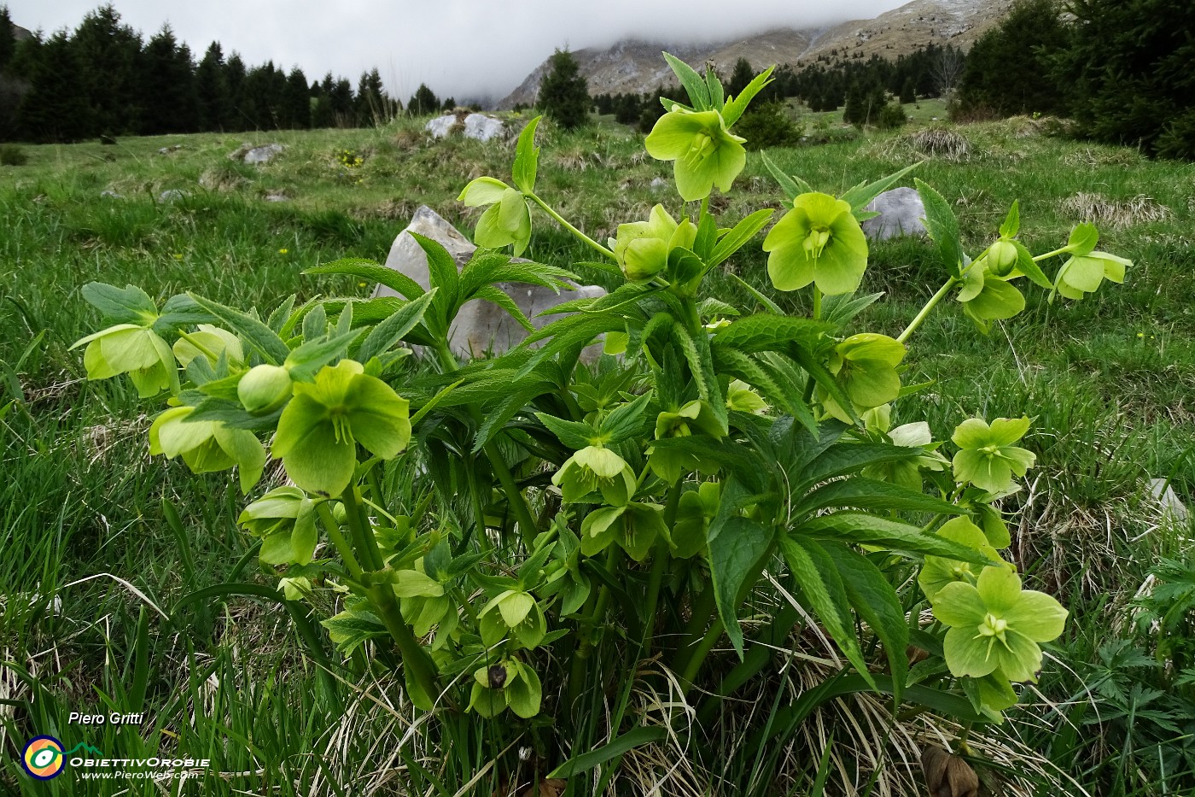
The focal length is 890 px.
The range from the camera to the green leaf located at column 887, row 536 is 360 mm.
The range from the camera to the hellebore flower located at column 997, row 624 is 387 mm.
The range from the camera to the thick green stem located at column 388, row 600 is 401 mm.
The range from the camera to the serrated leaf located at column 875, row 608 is 356 mm.
